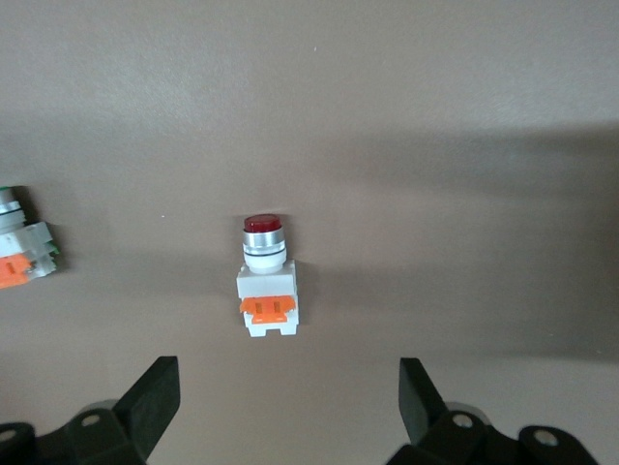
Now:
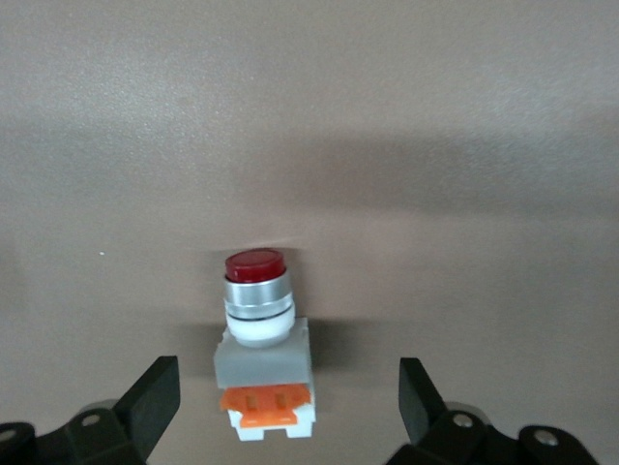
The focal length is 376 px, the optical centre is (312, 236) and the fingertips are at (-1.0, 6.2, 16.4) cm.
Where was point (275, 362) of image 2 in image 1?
[274, 282]
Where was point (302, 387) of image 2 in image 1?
[290, 297]
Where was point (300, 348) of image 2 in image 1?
[289, 273]
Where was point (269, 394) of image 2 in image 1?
[270, 302]
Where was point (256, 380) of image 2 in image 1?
[262, 293]
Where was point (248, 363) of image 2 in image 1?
[257, 283]
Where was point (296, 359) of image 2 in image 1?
[287, 280]
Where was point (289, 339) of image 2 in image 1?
[283, 269]
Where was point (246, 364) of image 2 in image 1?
[256, 283]
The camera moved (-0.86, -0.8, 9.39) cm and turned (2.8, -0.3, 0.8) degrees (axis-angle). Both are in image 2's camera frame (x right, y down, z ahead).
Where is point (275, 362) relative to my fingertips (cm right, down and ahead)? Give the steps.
In image 1: (274, 282)
Lens distortion: small
With the camera's turn undone = (274, 282) rotated by (-2.8, 0.3, -0.8) degrees = (276, 301)
Disparity in y = 301 - 362 = -61 px
Pixels from centre = 301 - 236 = 65 px
Depth = (focal length × move down - pixels from centre × move ahead) / disparity = (376 × (-0.8) - 65 × 9.39) / (-61) = (-300.8 - 610.35) / (-61) = -911.15 / (-61) = 14.9 cm
Right of the camera = (x - centre x) × depth / focal length = (275 - 312) × 14.9 / 376 = -1.5 cm
Down from the camera = (y - centre y) × depth / focal length = (362 - 236) × 14.9 / 376 = 5.0 cm
Offset = (right, down, depth) - fingertips = (-1.5, 5.0, 14.9) - (-1.0, 6.2, 16.4) = (-0.5, -1.2, -1.5) cm
Between the fingers? maybe
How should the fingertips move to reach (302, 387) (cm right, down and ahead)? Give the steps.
In image 1: (290, 297)
Lens distortion: small
With the camera's turn undone = (290, 297) rotated by (-2.8, 0.3, -0.8) degrees = (293, 316)
Disparity in y = 316 - 387 = -71 px
Pixels from centre = 316 - 236 = 80 px
Depth = (focal length × move down - pixels from centre × move ahead) / disparity = (376 × (-0.8) - 80 × 9.39) / (-71) = (-300.8 - 751.2) / (-71) = -1052 / (-71) = 14.8 cm
Right of the camera = (x - centre x) × depth / focal length = (302 - 312) × 14.8 / 376 = -0.4 cm
Down from the camera = (y - centre y) × depth / focal length = (387 - 236) × 14.8 / 376 = 5.9 cm
Offset = (right, down, depth) - fingertips = (-0.4, 5.9, 14.8) - (-1.0, 6.2, 16.4) = (0.6, -0.3, -1.6) cm
Between the fingers? yes
